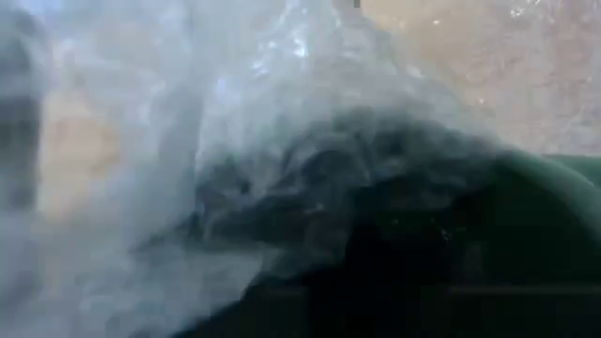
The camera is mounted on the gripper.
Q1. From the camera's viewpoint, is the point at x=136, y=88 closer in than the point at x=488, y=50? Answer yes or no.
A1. no

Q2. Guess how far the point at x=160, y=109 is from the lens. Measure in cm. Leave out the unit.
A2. 17.1

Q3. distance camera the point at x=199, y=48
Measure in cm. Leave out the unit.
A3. 17.0

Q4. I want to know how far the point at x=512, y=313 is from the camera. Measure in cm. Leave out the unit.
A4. 3.6

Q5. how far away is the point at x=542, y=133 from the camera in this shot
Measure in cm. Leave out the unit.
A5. 14.2

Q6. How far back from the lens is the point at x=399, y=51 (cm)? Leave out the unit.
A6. 15.4

